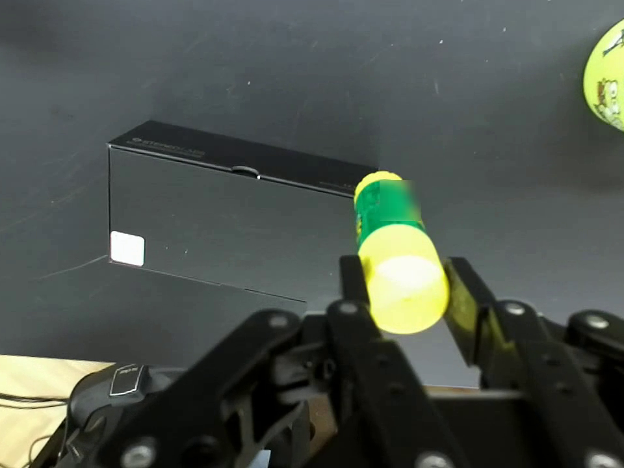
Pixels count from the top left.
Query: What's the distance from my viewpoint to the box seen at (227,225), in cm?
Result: Approximately 36.1cm.
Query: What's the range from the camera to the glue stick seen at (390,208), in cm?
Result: Approximately 19.2cm.
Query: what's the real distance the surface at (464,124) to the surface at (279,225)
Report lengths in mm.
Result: Approximately 173mm.
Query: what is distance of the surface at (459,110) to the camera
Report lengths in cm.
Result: Approximately 38.2cm.
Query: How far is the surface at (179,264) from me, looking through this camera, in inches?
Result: Approximately 15.0in.
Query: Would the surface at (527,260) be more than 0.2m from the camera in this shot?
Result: Yes.
